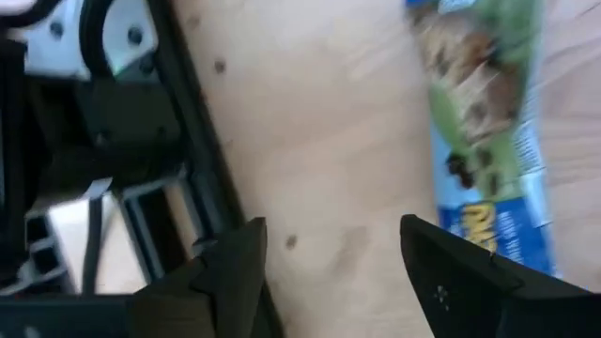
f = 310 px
<question>In the end effector's frame, what displacement reaches the green-and-blue Granola Bar seen at (484, 141)? Round it.</question>
<answer>right: 6 cm / up: 2 cm / forward: 3 cm</answer>
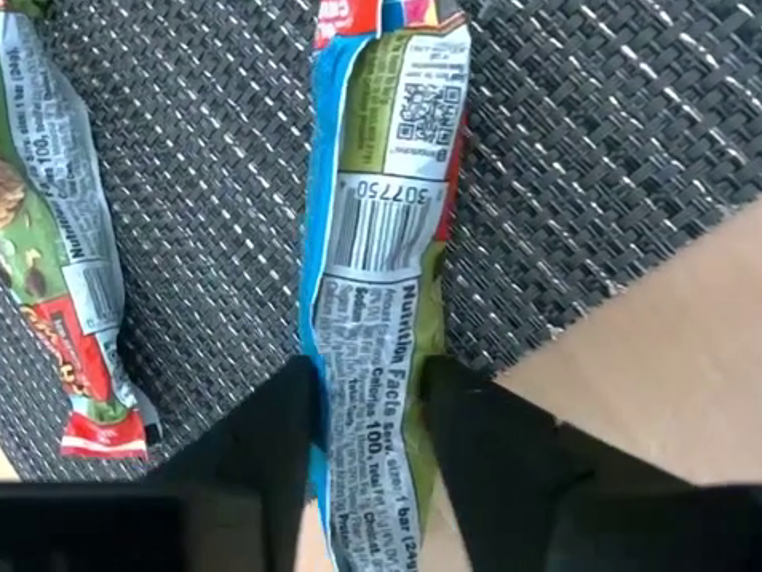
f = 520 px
<question>In the end effector's frame, what displacement reaches the red-and-green bar seen at (31, 237)? Round it.</question>
<answer>left: 9 cm / up: 2 cm / forward: 4 cm</answer>
